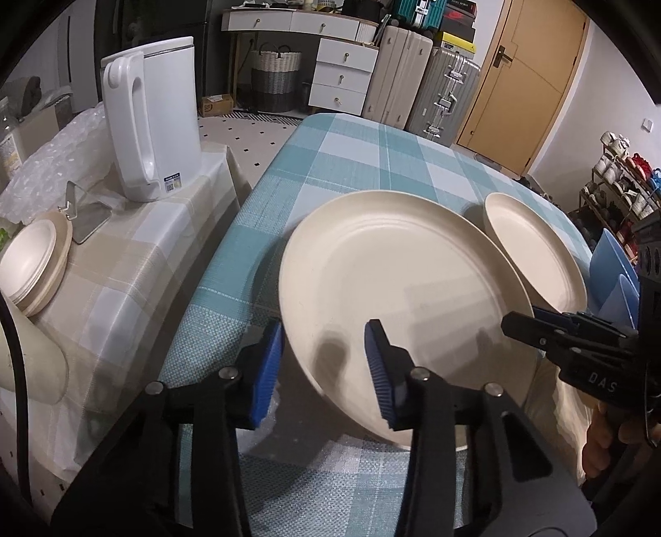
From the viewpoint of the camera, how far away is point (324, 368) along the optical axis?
0.497 ft

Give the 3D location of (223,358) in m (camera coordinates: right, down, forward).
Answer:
(-0.066, 0.067, 0.151)

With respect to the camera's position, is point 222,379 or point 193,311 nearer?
point 222,379

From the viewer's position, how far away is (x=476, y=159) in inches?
86.96

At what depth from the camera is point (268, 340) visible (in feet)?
0.325

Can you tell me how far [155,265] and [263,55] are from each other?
1975 millimetres

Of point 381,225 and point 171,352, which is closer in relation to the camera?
point 171,352

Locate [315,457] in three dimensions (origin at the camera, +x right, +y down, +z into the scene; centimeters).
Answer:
(-0.4, 12.2, 11.9)

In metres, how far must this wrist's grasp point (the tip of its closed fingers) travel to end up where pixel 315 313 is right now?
0.043

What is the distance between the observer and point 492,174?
479 millimetres

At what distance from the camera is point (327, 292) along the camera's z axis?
0.623 ft

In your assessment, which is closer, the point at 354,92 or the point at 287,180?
the point at 287,180

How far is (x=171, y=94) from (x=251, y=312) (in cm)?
35.1

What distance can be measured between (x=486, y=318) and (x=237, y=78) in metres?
2.616

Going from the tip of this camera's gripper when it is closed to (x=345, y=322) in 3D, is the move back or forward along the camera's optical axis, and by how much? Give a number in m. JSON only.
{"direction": "forward", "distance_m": 0.048}

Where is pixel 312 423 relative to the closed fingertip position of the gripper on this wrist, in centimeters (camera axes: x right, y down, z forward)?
(-0.6, 6.9, 0.4)

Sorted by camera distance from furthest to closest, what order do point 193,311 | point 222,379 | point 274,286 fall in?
point 274,286, point 193,311, point 222,379

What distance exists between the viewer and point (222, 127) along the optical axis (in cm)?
159.0

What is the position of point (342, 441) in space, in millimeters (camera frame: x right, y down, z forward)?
(13, 116, 128)

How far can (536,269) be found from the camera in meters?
0.272

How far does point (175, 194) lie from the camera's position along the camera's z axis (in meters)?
0.390

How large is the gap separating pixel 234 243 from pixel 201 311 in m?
0.071

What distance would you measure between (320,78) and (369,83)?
0.381 m

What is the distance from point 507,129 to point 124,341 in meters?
3.343

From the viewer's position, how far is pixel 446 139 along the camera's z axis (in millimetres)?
1795

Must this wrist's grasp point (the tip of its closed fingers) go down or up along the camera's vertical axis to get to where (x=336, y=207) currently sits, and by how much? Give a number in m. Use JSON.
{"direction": "up", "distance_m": 0.079}

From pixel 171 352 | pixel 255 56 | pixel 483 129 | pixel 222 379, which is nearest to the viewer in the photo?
pixel 222 379
